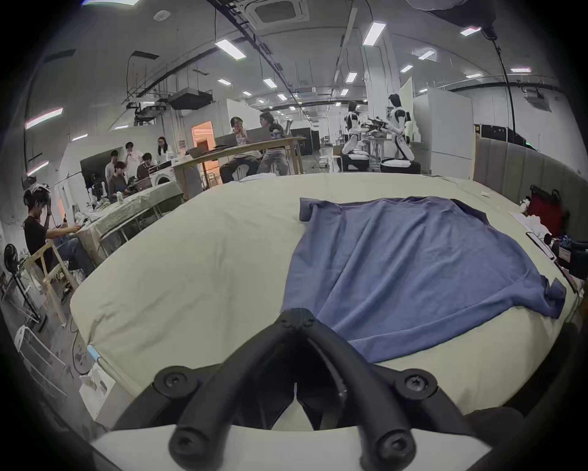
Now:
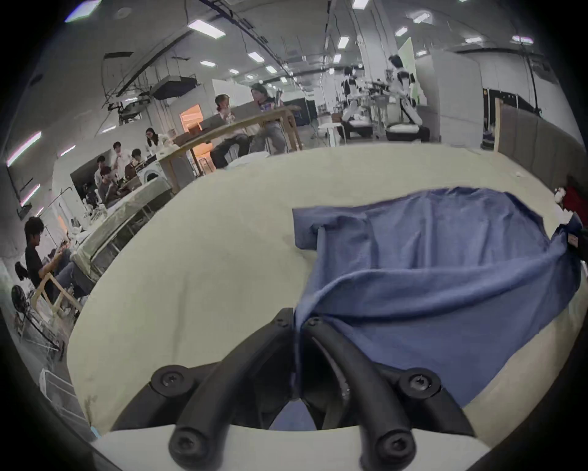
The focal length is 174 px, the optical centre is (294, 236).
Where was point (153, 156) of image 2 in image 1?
[168, 162]
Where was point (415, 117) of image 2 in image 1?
[408, 153]
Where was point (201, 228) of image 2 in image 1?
[231, 212]
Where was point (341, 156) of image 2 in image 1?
[333, 179]
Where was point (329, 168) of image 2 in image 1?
[324, 186]
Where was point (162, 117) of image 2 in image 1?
[175, 127]
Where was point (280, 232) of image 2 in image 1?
[290, 214]
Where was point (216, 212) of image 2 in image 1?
[241, 205]
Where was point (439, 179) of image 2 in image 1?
[401, 194]
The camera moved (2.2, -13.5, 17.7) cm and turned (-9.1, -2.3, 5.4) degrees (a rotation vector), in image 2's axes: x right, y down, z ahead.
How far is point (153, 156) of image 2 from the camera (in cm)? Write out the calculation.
In image 1: (168, 162)
Lens distortion: too large to triangulate
Estimated depth ≈ 158.6 cm
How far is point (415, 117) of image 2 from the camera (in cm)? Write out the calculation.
In image 1: (408, 153)
Lens distortion: too large to triangulate
Estimated depth ≈ 184.1 cm
